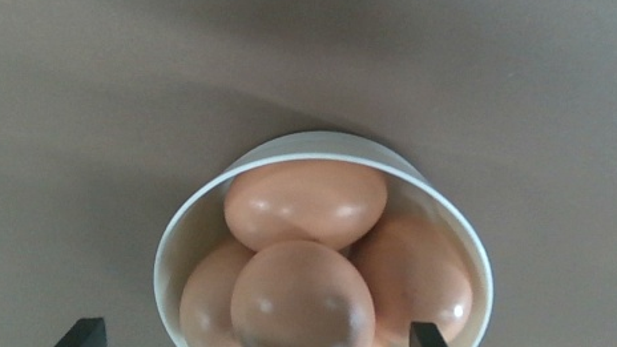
If this photo were flipped vertically, which side would the round white bowl seen at x=194, y=230 be on, right or left? left
Which way should the wrist camera pan, right or left, to bring the round white bowl seen at x=194, y=230 to the middle of the image? left
